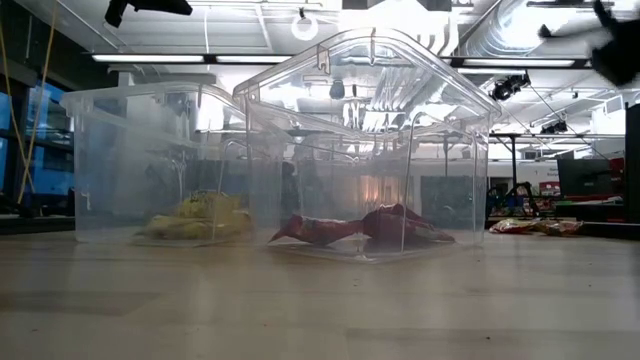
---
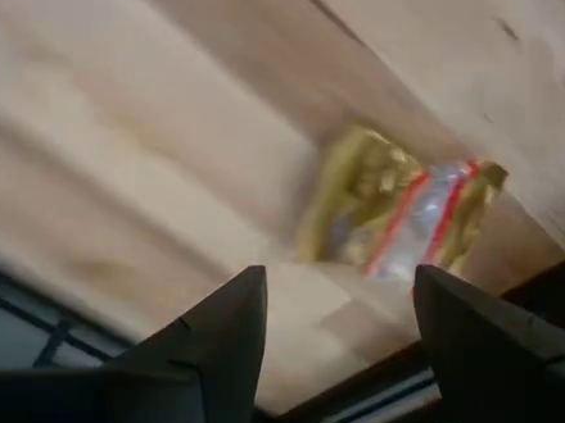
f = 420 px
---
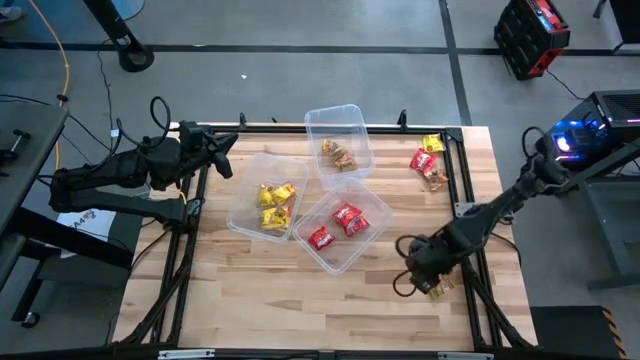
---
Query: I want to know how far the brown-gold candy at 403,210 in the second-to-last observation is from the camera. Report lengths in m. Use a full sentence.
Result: The camera depth at the brown-gold candy at 403,210 in the second-to-last observation is 0.189 m.
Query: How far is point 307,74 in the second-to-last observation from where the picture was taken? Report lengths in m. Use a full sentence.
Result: The z-distance from the camera to point 307,74 in the second-to-last observation is 0.164 m.
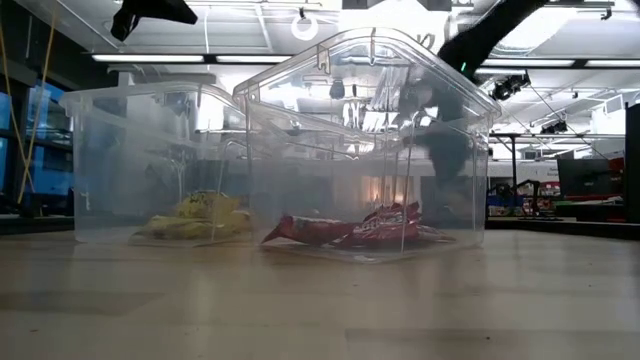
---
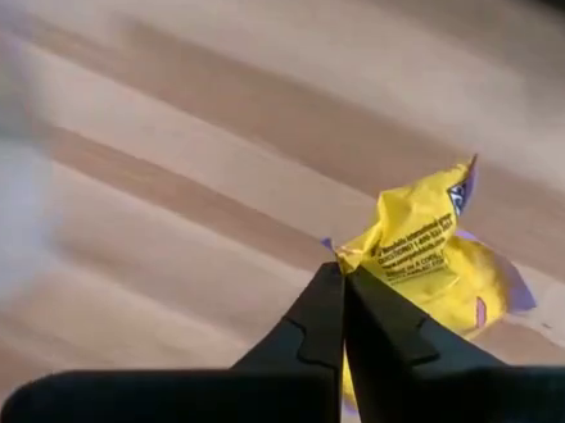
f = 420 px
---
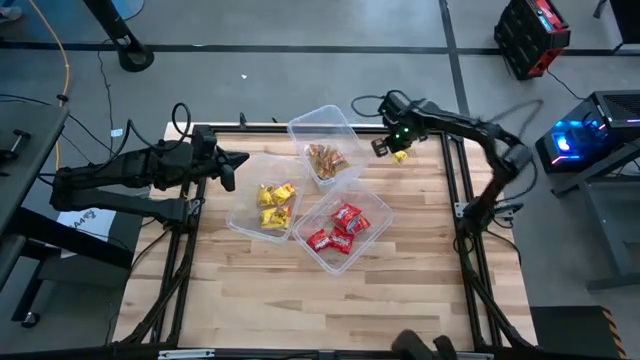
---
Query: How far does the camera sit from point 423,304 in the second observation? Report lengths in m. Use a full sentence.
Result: Looking through the camera, point 423,304 in the second observation is about 0.096 m away.
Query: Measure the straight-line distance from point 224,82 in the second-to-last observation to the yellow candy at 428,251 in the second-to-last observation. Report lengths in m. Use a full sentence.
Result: The segment joining point 224,82 in the second-to-last observation and the yellow candy at 428,251 in the second-to-last observation has a length of 0.112 m.
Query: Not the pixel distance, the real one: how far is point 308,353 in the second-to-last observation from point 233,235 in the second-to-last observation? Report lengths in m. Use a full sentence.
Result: A string stretched from point 308,353 in the second-to-last observation to point 233,235 in the second-to-last observation would measure 0.128 m.
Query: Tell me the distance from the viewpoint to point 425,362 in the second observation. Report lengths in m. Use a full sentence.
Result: The estimated depth of point 425,362 in the second observation from the camera is 0.247 m.
